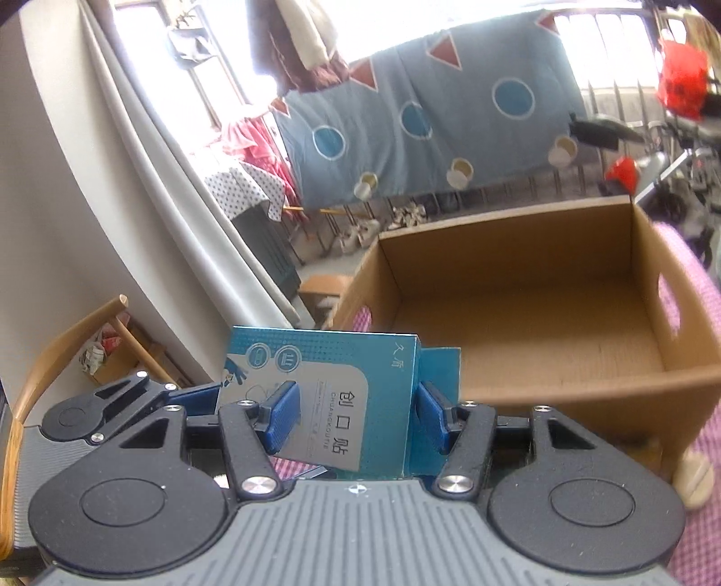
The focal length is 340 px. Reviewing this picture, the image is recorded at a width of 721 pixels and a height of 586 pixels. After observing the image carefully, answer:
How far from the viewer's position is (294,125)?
5.732 ft

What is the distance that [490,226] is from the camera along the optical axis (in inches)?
15.41

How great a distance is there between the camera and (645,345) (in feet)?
0.866

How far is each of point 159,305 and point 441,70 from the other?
1.592 meters

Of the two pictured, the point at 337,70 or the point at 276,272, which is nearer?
the point at 337,70

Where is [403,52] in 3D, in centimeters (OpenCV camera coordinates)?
(21.4, -123.8, 129.1)

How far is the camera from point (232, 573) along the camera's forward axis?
0.127ft

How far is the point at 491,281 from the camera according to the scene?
0.437 meters

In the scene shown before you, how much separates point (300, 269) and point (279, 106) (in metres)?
1.015

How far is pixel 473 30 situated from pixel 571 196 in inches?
38.61

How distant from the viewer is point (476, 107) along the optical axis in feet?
4.435

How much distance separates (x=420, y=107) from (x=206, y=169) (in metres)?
1.084

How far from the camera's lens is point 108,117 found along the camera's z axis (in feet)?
2.633

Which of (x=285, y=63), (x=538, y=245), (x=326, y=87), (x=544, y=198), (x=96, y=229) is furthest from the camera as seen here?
(x=544, y=198)

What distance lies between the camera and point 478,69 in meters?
1.215

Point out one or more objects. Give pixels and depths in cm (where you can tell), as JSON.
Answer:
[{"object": "blue box", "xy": [347, 401]}, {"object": "open brown carton", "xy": [532, 315], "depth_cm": 37.8}]

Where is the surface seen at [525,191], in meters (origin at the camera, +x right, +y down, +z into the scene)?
(0.885, -0.613, 1.574)

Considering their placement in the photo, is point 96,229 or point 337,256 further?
point 337,256
